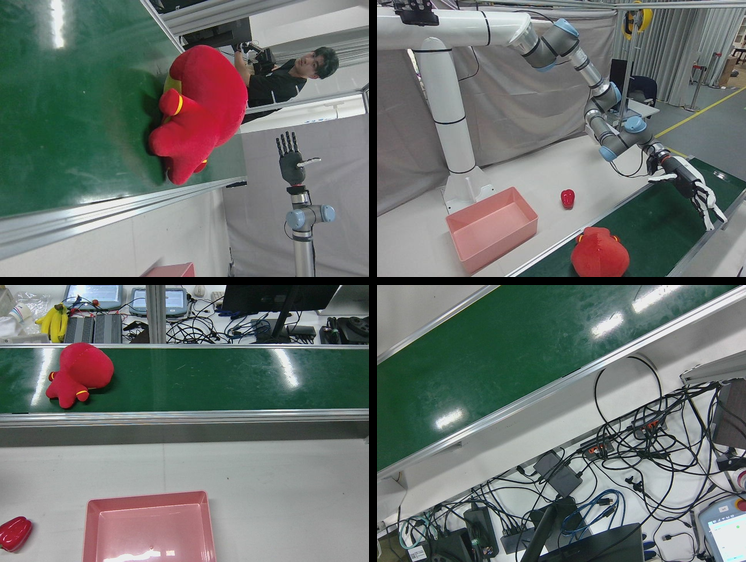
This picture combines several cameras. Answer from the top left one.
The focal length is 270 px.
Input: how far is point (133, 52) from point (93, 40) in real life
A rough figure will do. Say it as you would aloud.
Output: Seventy-nine millimetres.
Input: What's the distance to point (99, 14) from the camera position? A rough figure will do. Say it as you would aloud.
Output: Two hundred forty-seven millimetres.
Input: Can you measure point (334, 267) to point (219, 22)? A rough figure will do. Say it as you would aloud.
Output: One thousand five hundred twenty-seven millimetres.
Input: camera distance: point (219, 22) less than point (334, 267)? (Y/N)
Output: Y.
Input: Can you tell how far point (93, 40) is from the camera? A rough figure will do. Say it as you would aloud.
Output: Two hundred thirty-two millimetres.
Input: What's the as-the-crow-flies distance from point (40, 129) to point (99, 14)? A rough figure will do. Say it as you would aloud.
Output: One hundred thirty-nine millimetres.
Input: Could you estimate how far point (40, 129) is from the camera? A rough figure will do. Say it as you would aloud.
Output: One hundred sixty-two millimetres.
